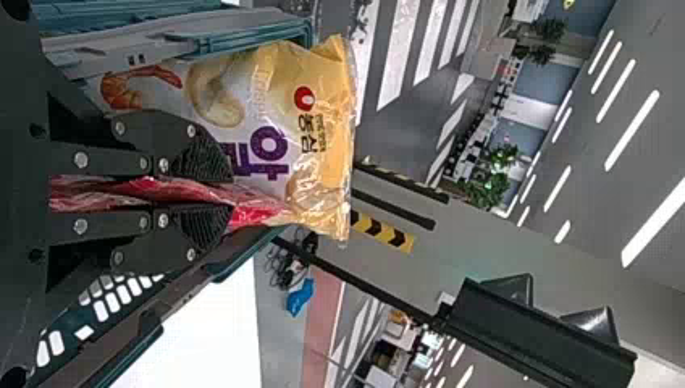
- nearer of pixel (566,62) and pixel (483,193): pixel (483,193)
- pixel (593,219)/pixel (302,345) farther from lens: pixel (593,219)
- distance camera to pixel (445,91): 5.50 metres
- true distance pixel (445,91) to pixel (561,136): 6.49 metres
